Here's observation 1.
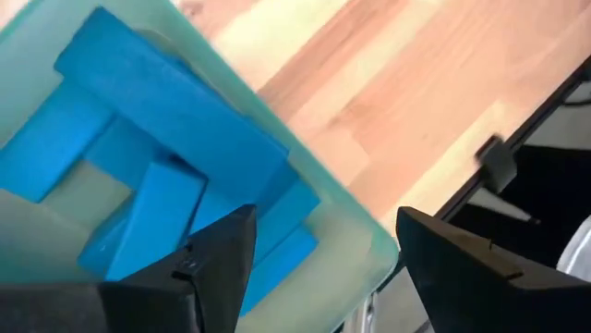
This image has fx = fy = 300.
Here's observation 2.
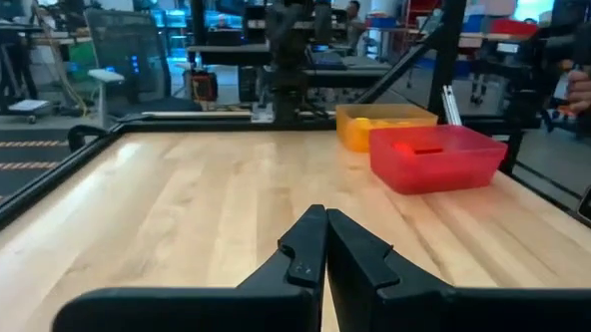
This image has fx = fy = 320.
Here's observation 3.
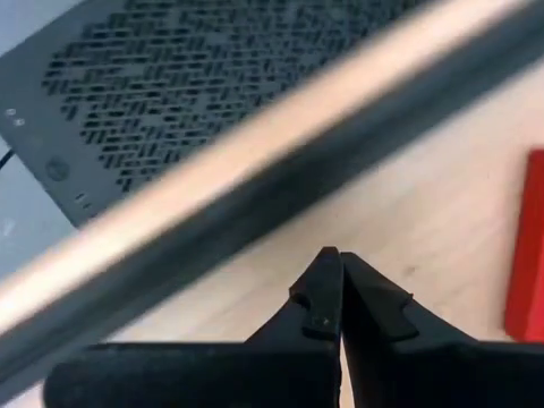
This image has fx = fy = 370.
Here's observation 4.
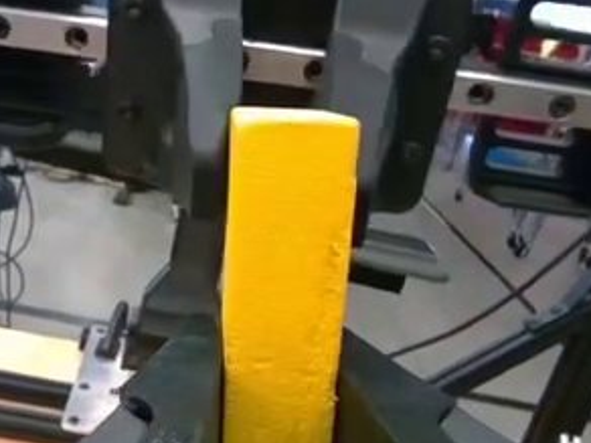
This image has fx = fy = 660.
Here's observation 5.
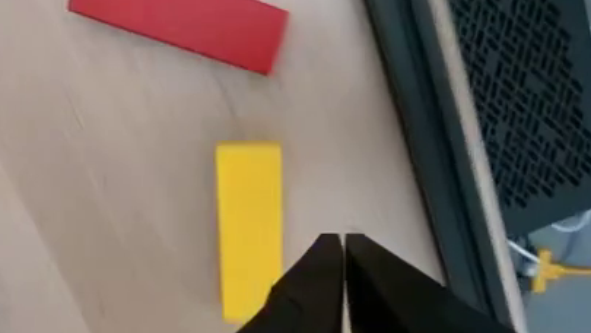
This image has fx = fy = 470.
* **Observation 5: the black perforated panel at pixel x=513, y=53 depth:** 47.4 centimeters
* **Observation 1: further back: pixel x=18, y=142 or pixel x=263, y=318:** pixel x=263, y=318
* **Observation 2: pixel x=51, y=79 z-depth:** 437.3 centimeters
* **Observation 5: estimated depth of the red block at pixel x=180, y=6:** 17.1 centimeters
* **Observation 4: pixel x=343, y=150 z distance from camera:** 8.6 centimeters
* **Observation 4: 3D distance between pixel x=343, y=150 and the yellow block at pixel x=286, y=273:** 1.8 centimeters
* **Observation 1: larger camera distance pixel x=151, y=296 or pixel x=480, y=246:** pixel x=480, y=246
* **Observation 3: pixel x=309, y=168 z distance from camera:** 12.2 centimeters
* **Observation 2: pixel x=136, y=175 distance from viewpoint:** 53.3 centimeters
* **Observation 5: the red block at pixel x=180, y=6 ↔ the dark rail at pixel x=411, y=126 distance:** 9.9 centimeters
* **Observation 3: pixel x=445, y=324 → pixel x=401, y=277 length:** 7.9 centimeters
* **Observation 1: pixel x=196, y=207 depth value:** 14.6 centimeters
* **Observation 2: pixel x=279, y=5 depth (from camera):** 52.1 centimeters
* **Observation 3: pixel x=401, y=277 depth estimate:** 13.7 centimeters
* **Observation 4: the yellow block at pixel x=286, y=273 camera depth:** 8.8 centimeters
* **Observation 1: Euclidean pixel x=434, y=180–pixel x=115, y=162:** 23.2 centimeters
